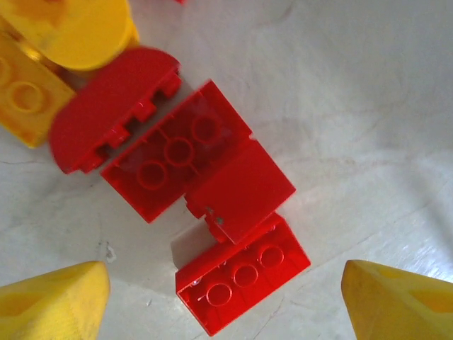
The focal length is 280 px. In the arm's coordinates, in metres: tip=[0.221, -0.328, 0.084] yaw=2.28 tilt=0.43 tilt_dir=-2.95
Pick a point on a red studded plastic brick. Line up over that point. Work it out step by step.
Red studded plastic brick: pixel (219, 286)
Spot straight below the gripper: (199, 225)
Gap right in the image ~ 0.008 m
Gap up in the image ~ -0.028 m
Image right, in the arm's axes = (cos(yaw), sin(yaw)) = (cos(2.28), sin(2.28)) = (-0.651, 0.759)
Image up, in the arm's axes = (-sin(yaw), cos(yaw)) = (-0.759, -0.651)
Move = gap right * image right + gap up * image up = 0.008 * (-0.651, 0.759) + (-0.028) * (-0.759, -0.651) = (0.016, 0.024) m
Target = tip + move = (0.221, -0.328) + (0.016, 0.024) = (0.237, -0.304) m
Distance to move = sqrt(0.016**2 + 0.024**2) = 0.029 m
Lined up before the move (within 0.02 m)? 0.029 >= 0.02, so no
